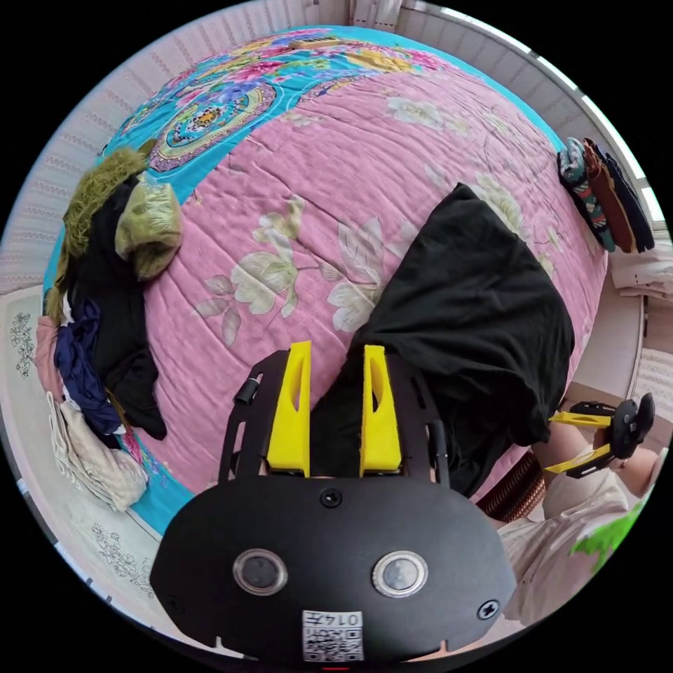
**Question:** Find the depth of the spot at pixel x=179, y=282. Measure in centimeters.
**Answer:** Depth: 26.1 cm.

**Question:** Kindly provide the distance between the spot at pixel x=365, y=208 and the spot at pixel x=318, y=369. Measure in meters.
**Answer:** Best guess: 0.249 m.

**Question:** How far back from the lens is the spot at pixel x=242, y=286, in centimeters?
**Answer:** Somewhere near 26.1 cm.

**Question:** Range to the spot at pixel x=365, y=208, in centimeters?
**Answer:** Somewhere near 25.3 cm.

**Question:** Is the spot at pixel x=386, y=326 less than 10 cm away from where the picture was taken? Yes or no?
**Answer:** No

